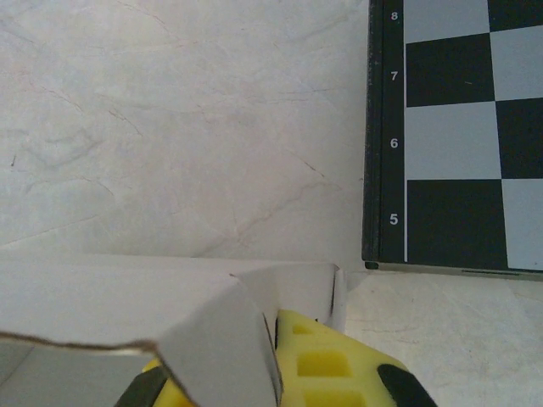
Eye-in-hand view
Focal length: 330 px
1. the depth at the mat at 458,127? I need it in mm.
The mat at 458,127 sits about 161 mm away.
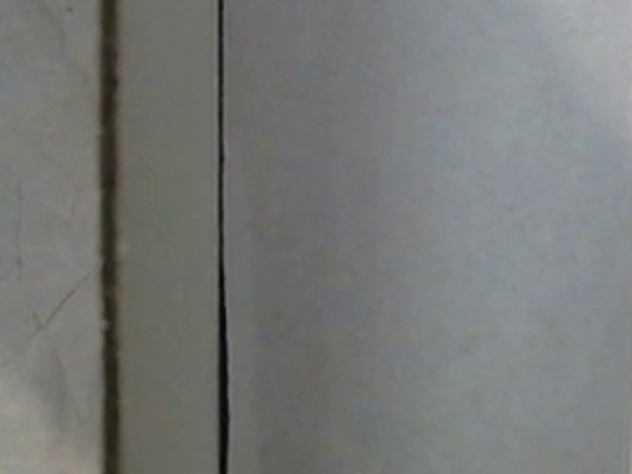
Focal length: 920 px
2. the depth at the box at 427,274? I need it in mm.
The box at 427,274 sits about 64 mm away.
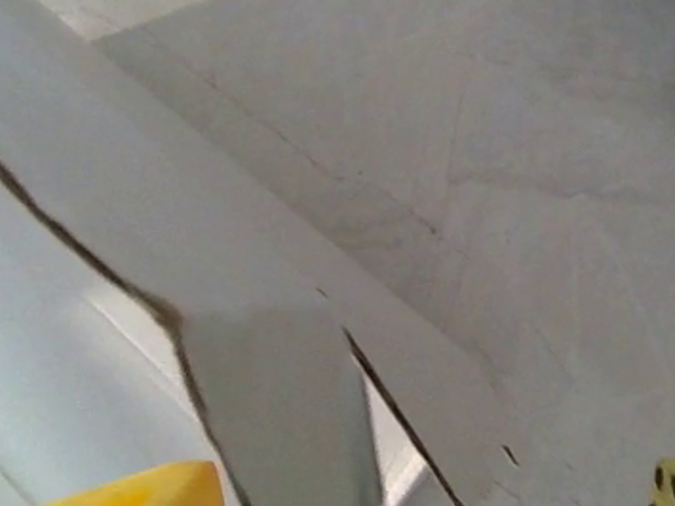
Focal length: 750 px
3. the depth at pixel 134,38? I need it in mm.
Pixel 134,38 sits about 281 mm away.
